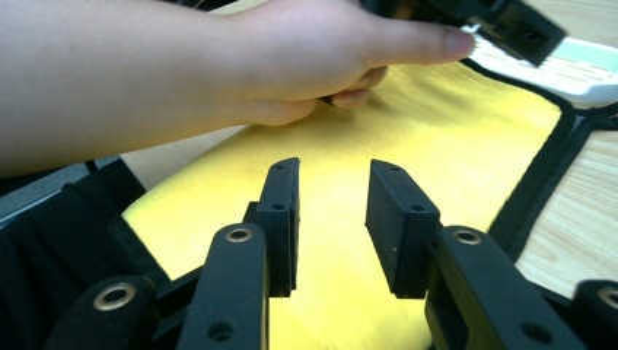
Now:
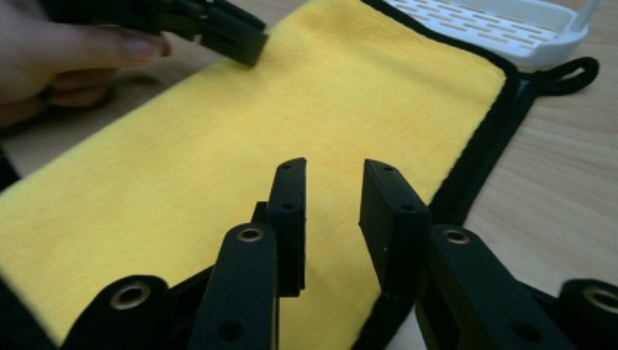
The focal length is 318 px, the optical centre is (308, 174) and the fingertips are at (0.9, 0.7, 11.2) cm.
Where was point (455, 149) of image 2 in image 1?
[516, 175]
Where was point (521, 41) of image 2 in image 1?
[574, 79]
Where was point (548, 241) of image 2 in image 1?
[608, 261]
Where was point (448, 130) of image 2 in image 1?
[508, 159]
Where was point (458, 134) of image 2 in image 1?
[517, 162]
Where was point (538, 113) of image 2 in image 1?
[595, 146]
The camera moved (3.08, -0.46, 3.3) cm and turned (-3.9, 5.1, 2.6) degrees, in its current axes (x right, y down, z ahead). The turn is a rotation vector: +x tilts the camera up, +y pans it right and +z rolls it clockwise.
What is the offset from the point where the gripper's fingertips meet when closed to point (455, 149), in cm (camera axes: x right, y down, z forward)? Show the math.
Same point in image 1: (516, 175)
Lens distortion: small
With the camera's turn undone = (516, 175) rotated by (3.9, -5.1, -2.6) degrees = (478, 145)
Disparity in x = 478 - 455 = 23 px
Pixels from centre = 478 - 308 = 170 px
Depth = (focal length × move right - pixels from centre × move ahead) / disparity = (318 × 3.08 - 170 × 3.3) / 23 = (979.44 - 561) / 23 = 418.44 / 23 = 18.2 cm
Right of the camera = (x - centre x) × depth / focal length = (455 - 308) × 18.2 / 318 = 8.4 cm
Down from the camera = (y - centre y) × depth / focal length = (149 - 174) × 18.2 / 318 = -1.4 cm
Offset = (right, down, depth) - fingertips = (8.4, -1.4, 18.2) - (0.9, 0.7, 11.2) = (7.5, -2.1, 7.0) cm
Between the fingers? no
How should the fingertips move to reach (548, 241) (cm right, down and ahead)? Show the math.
Same point in image 1: (608, 261)
Lens distortion: small
With the camera's turn undone = (608, 261) rotated by (3.9, -5.1, -2.6) degrees = (558, 221)
Disparity in y = 221 - 241 = -20 px
Pixels from centre = 221 - 174 = 47 px
Depth = (focal length × move down - pixels from centre × move ahead) / disparity = (318 × (-0.46) - 47 × 3.3) / (-20) = (-146.28 - 155.1) / (-20) = -301.38 / (-20) = 15.1 cm
Right of the camera = (x - centre x) × depth / focal length = (548 - 308) × 15.1 / 318 = 11.4 cm
Down from the camera = (y - centre y) × depth / focal length = (241 - 174) × 15.1 / 318 = 3.2 cm
Offset = (right, down, depth) - fingertips = (11.4, 3.2, 15.1) - (0.9, 0.7, 11.2) = (10.5, 2.5, 3.9) cm
Between the fingers? no
